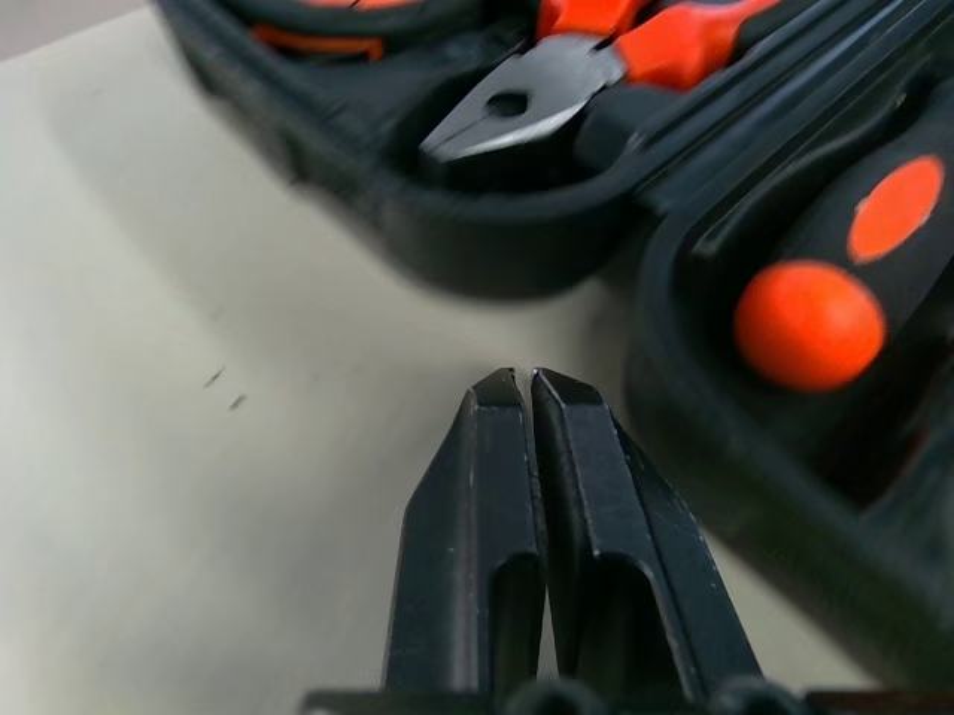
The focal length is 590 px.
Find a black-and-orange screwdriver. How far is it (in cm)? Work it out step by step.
Location: (866, 253)
Endpoints: (821, 198), (929, 290)
Span in the image = sqrt((929 - 821)^2 + (290 - 198)^2) = 142 px
Real span: about 2.2 cm
Depth = focal length * real span / span in the image = 590 * 2.2 / 142 = 9.1 cm
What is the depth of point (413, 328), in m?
0.114
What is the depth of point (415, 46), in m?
0.122
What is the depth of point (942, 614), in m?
0.068
